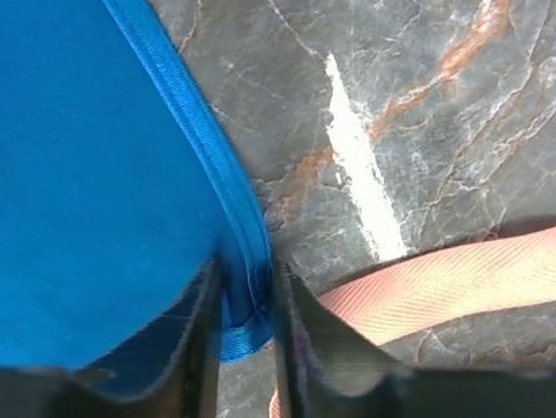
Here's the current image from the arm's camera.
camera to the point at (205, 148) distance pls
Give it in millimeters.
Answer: Approximately 136 mm
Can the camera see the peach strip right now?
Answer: Yes
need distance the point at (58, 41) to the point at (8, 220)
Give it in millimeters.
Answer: Approximately 53 mm
